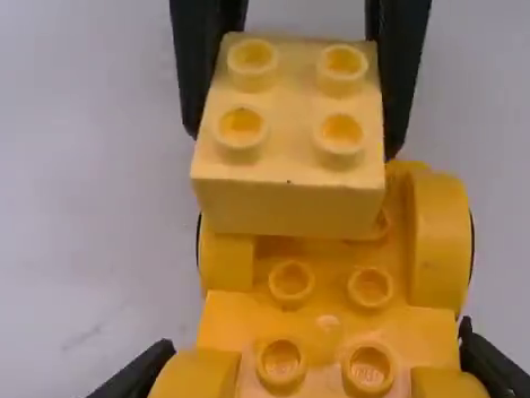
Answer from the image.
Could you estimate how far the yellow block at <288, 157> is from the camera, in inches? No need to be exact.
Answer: ~3 inches.
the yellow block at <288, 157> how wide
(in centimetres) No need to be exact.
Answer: ~3 centimetres.
